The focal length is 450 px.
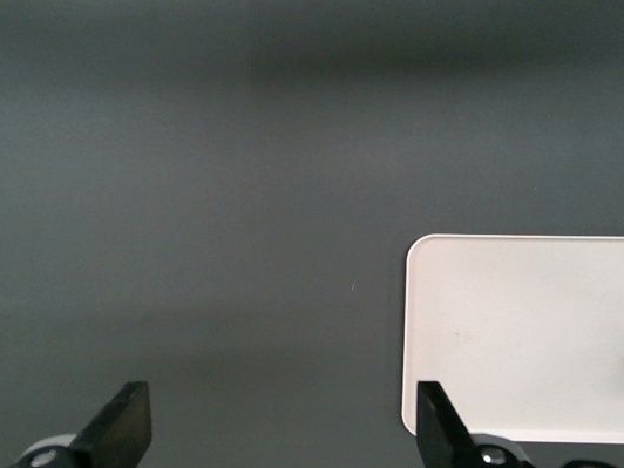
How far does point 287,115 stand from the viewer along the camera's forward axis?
0.542 metres

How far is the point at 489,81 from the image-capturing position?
0.535 meters

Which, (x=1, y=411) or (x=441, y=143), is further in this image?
(x=1, y=411)

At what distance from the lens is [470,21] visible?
0.529 meters

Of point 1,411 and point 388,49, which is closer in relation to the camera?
point 388,49

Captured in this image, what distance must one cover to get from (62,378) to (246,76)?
0.448 meters

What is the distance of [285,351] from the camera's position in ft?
1.861

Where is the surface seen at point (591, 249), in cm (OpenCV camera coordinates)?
(34.2, 1.9, 55.3)

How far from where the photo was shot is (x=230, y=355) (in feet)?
1.866

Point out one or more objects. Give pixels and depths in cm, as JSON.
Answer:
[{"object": "tray", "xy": [537, 327], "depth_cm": 56.2}]

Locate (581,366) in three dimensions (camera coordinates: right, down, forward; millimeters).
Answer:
(337, 166, 566)

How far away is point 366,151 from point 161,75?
0.263 m

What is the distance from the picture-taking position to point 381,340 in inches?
22.23

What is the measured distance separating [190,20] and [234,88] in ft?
0.310

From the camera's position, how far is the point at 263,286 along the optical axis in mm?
560

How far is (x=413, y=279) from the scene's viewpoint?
557mm

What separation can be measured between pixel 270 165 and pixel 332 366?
0.857 feet
